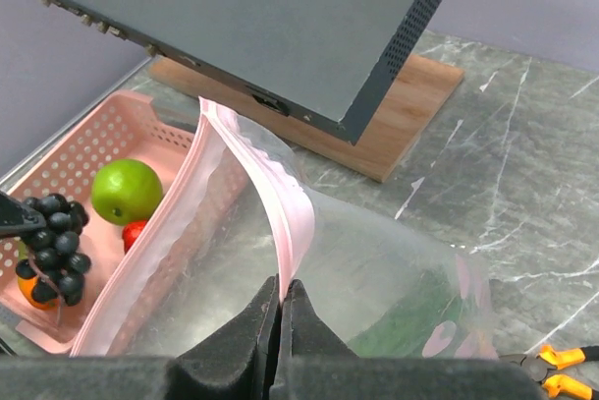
[INFO] breadth of the green apple @ (126,191) (cm): 7.7
[INFO] nearer to lens (the pink slotted basket @ (120,133) / the green apple @ (126,191)): green apple
